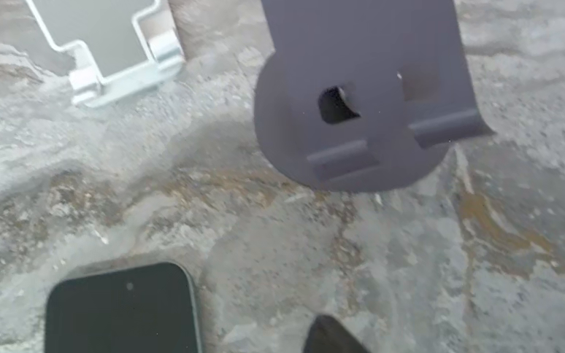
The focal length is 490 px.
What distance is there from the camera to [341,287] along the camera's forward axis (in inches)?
8.82

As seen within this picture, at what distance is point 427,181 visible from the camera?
23.6 centimetres

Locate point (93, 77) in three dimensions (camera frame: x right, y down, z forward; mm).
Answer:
(-103, -49, 260)

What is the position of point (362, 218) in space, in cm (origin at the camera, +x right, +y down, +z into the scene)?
(2.9, 1.4, 23.3)

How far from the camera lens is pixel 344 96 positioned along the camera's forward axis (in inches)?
7.86

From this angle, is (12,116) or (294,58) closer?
(294,58)

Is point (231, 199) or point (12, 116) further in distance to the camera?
point (12, 116)

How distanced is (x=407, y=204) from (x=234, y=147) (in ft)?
0.245

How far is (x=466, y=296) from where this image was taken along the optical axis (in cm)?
21.9

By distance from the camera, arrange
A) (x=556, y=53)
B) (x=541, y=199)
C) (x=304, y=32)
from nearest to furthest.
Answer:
1. (x=304, y=32)
2. (x=541, y=199)
3. (x=556, y=53)

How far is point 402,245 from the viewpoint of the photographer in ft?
0.747

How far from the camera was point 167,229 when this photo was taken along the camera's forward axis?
0.240 m

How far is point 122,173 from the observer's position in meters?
0.254

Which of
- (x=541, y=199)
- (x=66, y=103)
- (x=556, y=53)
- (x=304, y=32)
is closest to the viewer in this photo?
(x=304, y=32)

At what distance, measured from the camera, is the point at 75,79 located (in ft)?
0.849

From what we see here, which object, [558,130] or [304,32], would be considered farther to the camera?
[558,130]

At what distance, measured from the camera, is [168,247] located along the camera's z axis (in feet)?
0.778

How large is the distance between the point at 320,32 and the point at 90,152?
0.482 feet

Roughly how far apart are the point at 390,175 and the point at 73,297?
0.481 ft

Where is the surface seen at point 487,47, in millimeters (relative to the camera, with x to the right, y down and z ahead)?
(85, -56, 256)

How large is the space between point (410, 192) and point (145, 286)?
11.5 centimetres

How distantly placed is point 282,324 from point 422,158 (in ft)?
0.283

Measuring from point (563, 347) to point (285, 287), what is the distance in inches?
3.33
